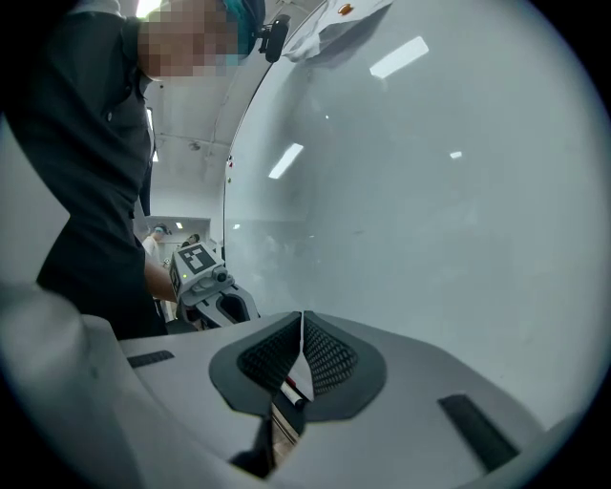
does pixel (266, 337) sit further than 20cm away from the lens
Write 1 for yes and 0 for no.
0
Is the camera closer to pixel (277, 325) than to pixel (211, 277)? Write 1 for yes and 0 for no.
1
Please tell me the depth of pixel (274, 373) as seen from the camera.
Roughly 6.7cm.
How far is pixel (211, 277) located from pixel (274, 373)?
Roughly 20.0cm.
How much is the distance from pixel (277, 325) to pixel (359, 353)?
Roughly 4.9cm.
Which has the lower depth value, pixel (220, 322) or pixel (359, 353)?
Pixel (359, 353).
